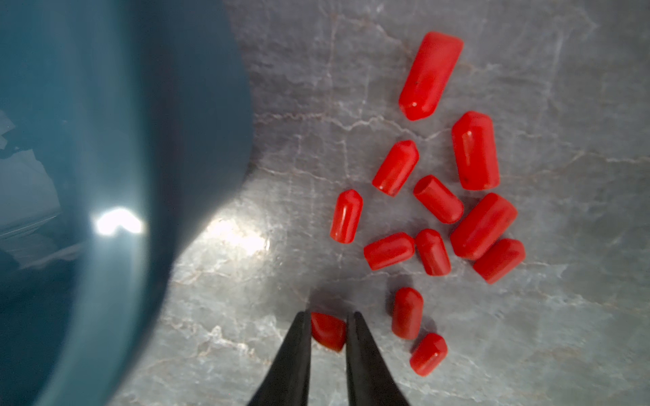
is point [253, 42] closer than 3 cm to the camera Nope.
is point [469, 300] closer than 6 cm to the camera Nope.
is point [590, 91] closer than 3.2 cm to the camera Nope.
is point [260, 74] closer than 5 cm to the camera Nope.
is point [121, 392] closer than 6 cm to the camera Nope.
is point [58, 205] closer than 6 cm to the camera Nope.
